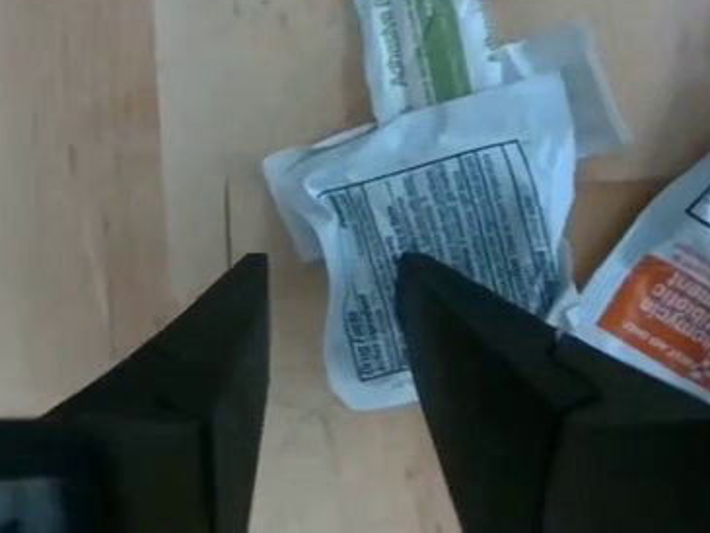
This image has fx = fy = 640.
From the gripper's perspective, how far above or below its aim is the white printed sachet at (x=452, y=203) (millimeters)?
Answer:
Up: 19 millimeters
Tell me how far into the scene the white printed sachet at (x=452, y=203) sits, measured from the camera. Use millimeters.
Answer:
96 millimeters
If the gripper were to line up with the white printed sachet at (x=452, y=203), would it shift left or right?
Answer:
Right
Compute the x-y correction (gripper frame, no approach) needed to point the gripper at the green sachet at (x=413, y=18). Use millimeters.
Answer:
Right: 8 millimeters, up: 45 millimeters
